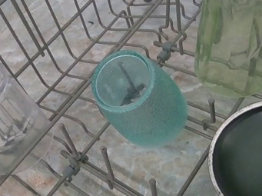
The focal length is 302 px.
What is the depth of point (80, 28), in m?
0.520
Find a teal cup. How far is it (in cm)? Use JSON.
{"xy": [140, 96], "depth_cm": 23.8}
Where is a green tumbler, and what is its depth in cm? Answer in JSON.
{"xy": [247, 8], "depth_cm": 22.2}
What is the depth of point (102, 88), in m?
0.254
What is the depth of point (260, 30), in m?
0.241
